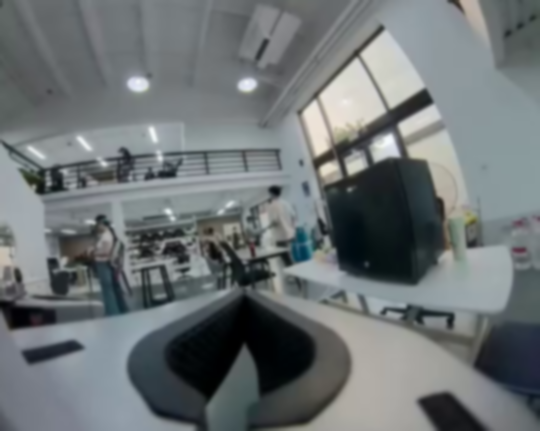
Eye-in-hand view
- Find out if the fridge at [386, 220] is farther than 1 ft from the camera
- yes
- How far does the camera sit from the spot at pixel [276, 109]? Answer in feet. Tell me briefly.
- Maybe 18.4 ft.
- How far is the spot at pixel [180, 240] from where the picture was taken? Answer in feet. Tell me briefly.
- 15.4 ft from the camera.
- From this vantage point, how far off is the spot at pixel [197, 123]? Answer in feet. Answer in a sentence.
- The spot at pixel [197, 123] sits about 18.2 ft away.
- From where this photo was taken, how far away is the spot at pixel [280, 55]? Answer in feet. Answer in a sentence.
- Its depth is about 12.4 ft.
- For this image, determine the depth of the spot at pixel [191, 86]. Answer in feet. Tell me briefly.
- Roughly 16.6 ft from the viewpoint.
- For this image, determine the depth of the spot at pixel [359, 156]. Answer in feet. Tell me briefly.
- Maybe 13.7 ft.
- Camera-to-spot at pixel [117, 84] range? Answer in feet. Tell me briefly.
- Roughly 12.3 ft from the viewpoint.
